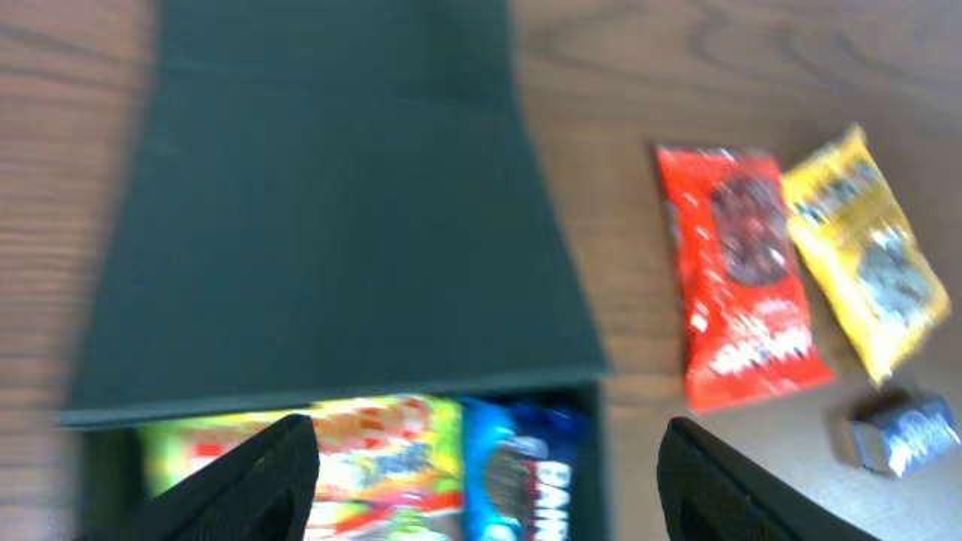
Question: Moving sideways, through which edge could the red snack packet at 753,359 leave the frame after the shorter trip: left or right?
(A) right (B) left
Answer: A

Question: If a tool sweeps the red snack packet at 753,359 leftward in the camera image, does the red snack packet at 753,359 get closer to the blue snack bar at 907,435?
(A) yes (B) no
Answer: B

